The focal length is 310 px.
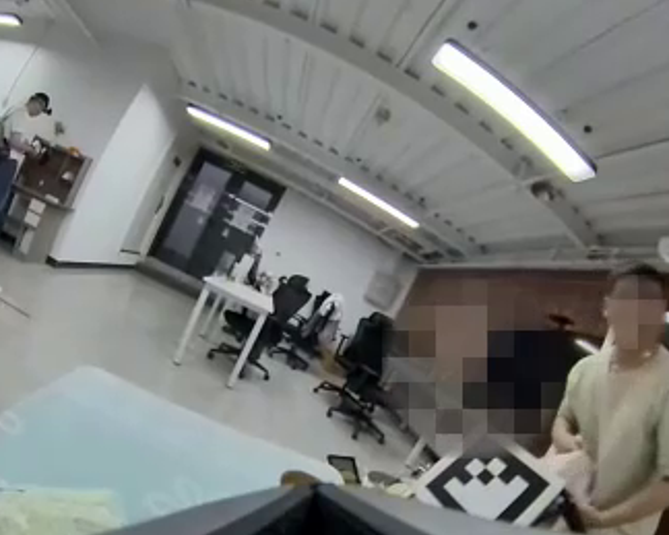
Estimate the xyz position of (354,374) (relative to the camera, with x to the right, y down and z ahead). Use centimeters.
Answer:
(20.4, 104.3, 291.2)

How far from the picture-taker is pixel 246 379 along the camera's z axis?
2675mm

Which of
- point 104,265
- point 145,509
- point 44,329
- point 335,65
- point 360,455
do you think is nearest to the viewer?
point 145,509

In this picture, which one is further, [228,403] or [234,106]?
[234,106]

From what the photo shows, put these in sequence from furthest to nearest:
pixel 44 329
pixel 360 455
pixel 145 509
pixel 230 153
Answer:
pixel 230 153
pixel 360 455
pixel 44 329
pixel 145 509

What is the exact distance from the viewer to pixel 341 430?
102.06 inches

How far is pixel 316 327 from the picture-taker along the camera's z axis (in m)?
4.014

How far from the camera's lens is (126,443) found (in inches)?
14.47

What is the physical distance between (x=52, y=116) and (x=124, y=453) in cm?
427.1

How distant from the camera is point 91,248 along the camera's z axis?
339.8cm

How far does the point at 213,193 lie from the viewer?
4.739 meters

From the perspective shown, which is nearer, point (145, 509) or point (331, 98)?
point (145, 509)

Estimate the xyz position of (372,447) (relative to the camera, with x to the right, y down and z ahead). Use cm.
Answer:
(38.0, 162.8, 252.9)

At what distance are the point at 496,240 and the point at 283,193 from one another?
124.36 inches

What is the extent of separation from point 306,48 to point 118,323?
8.951ft

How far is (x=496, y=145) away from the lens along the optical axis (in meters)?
2.451

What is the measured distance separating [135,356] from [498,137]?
10.985 feet

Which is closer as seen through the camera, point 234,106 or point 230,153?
point 234,106

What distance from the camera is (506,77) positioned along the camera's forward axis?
6.161ft

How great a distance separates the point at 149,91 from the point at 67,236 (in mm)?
1961

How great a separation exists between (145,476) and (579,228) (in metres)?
3.536

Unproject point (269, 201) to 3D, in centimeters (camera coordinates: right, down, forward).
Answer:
(-99.0, -104.3, 482.3)

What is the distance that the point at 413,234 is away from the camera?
4.779 m
